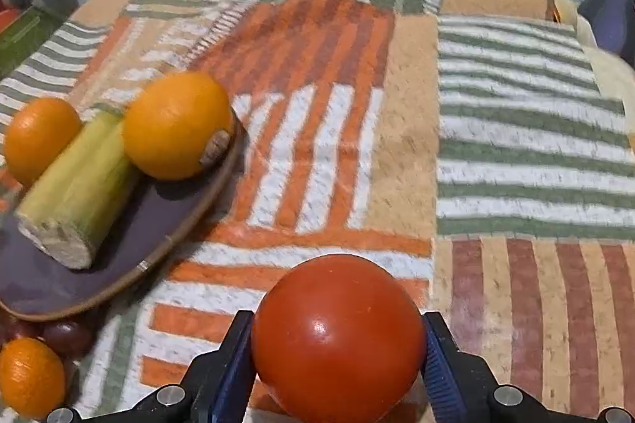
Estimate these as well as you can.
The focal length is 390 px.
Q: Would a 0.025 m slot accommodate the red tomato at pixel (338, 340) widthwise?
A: No
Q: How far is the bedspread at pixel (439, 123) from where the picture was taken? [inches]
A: 7.6 in
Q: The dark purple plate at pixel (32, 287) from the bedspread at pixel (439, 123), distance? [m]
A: 0.244 m
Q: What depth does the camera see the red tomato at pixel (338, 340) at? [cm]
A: 8.8 cm
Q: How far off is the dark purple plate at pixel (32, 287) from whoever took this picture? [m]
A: 0.168 m
